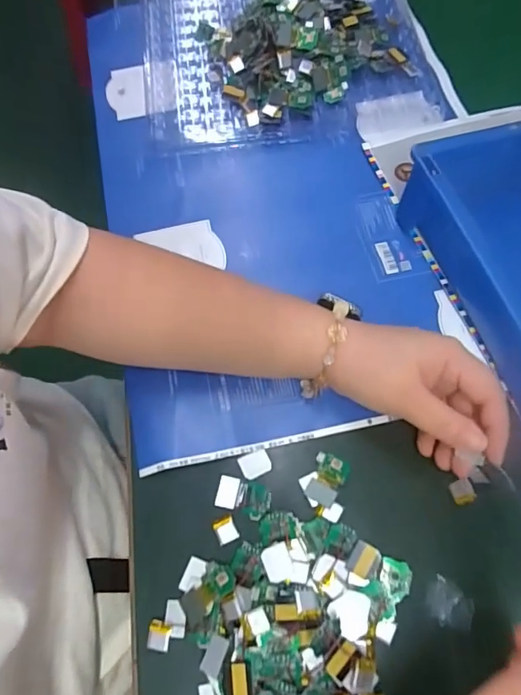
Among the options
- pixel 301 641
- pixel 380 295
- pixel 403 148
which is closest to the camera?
pixel 301 641

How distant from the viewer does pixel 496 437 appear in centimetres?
30.6

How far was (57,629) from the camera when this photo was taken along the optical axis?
0.951ft

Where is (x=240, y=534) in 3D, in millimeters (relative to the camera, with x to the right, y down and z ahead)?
(-14, 131, 341)

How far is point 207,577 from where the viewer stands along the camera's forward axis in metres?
0.327

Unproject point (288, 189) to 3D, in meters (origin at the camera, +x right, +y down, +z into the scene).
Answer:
(0.025, -0.145, 0.454)

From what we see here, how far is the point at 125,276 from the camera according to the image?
12.83 inches

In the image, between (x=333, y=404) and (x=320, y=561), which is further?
(x=333, y=404)

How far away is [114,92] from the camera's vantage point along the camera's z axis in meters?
0.524

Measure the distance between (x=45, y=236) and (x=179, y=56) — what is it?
348 mm

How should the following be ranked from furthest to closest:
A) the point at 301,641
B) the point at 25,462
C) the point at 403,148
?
the point at 403,148 > the point at 301,641 > the point at 25,462

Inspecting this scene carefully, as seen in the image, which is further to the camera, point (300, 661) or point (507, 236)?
point (507, 236)

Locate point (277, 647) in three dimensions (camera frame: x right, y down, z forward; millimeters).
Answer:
(10, 184, 299)

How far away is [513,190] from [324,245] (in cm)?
16.2

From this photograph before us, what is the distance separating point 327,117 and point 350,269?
6.97 inches

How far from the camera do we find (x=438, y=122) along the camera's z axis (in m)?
0.499

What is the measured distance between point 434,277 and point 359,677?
0.988 ft

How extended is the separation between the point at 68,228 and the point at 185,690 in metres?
0.318

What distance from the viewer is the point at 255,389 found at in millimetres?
385

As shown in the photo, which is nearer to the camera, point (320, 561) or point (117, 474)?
point (320, 561)

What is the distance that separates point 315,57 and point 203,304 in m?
0.320

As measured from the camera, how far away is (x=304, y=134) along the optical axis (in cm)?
48.7

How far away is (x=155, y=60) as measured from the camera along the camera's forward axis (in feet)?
1.731
